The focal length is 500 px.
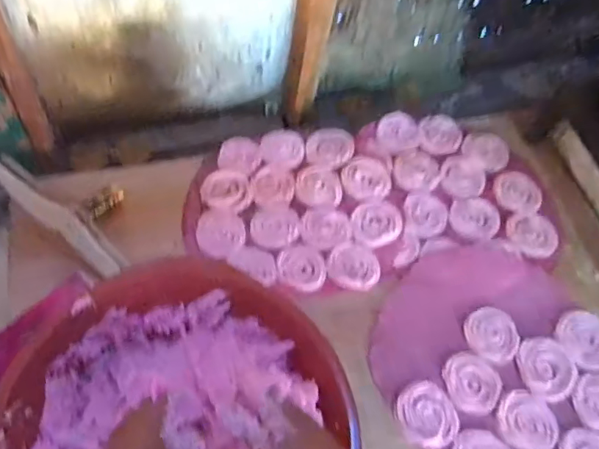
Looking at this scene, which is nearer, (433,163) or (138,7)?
(138,7)

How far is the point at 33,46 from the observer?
0.72 meters

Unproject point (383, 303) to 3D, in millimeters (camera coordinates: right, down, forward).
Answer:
(117, 114, 751)

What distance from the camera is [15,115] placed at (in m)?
0.76

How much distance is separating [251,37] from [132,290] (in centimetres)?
50.2

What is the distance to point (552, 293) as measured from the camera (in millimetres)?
797

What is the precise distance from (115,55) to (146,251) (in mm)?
337

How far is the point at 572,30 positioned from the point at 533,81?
0.12 metres

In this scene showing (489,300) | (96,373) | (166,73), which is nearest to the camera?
(96,373)

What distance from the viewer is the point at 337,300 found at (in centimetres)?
74.2

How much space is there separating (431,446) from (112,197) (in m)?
0.57

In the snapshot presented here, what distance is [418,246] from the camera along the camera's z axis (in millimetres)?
818

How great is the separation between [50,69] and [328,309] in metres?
0.58

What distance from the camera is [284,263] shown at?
770 millimetres

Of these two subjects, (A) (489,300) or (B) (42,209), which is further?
(A) (489,300)

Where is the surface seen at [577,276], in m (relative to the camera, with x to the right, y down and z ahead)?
(0.423, 0.081, 0.839)

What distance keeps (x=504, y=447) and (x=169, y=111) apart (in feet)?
2.48

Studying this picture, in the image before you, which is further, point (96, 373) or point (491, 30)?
point (491, 30)

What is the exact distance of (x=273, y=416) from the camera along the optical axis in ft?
1.50

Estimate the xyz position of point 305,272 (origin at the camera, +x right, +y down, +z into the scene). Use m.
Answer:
(0.005, 0.072, 0.766)

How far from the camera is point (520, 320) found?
2.511ft

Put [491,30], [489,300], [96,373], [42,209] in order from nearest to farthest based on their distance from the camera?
1. [96,373]
2. [42,209]
3. [489,300]
4. [491,30]

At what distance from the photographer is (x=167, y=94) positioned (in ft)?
2.97
